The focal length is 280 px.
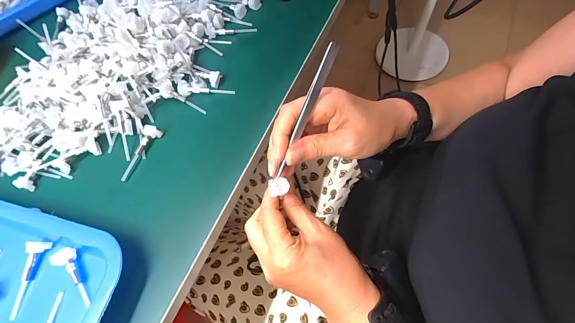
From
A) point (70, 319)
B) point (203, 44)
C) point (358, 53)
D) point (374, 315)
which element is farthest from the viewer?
point (358, 53)

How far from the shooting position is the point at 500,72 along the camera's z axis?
331 mm

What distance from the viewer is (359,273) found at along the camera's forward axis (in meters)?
0.239

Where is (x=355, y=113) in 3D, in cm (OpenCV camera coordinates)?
(5.8, -4.1, 24.1)

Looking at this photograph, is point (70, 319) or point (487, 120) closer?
point (70, 319)

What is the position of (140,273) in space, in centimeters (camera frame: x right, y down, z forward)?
(-14.0, 10.6, 26.9)

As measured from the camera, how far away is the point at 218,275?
48.9 centimetres

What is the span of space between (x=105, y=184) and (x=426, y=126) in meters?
0.355

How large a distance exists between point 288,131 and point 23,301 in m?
0.293

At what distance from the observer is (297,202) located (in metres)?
0.271

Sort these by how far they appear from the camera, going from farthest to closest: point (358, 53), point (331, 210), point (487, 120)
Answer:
point (358, 53)
point (331, 210)
point (487, 120)

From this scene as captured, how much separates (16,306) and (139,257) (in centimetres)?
11.5

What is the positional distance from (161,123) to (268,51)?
16.7cm

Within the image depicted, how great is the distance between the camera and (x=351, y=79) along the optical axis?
1300mm

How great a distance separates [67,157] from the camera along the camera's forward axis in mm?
321

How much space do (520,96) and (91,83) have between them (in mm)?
467

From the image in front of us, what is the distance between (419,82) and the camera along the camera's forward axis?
3.788ft

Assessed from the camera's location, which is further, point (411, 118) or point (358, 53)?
point (358, 53)

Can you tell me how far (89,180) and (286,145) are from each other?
24.0 cm

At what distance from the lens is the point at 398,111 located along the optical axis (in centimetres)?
26.7

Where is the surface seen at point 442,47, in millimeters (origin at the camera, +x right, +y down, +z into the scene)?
(664, -487, 1208)

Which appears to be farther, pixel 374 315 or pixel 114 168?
pixel 114 168

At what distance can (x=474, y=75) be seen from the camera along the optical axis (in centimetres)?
33.9
